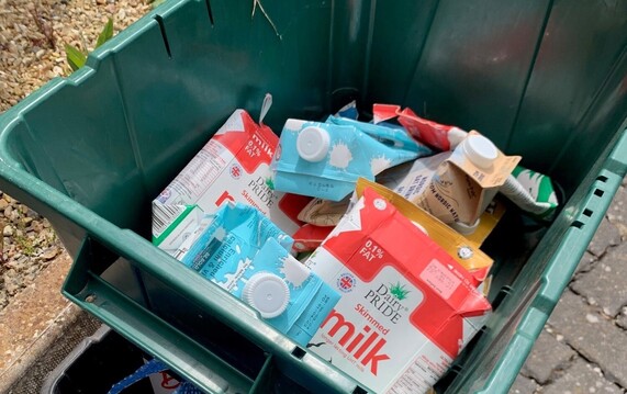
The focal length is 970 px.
> Verify: width of the white plastic cap located at [267, 294] > 5 cm?
nope
> With the gripper opened to 15 cm, will the white and red milk carton located at [224, 182] fit between the fingers?
yep
> Which lies at the greater depth: the white plastic cap located at [267, 294] or the white and red milk carton located at [224, 182]?
I'd go with the white and red milk carton.
> So how far is the milk carton located at [261, 271] from the white and red milk carton located at [224, 182]?
About 13.7 cm, straight-line.
> How far away from the viewer does the milk carton located at [261, 271] sit?
Its depth is about 78.4 cm.
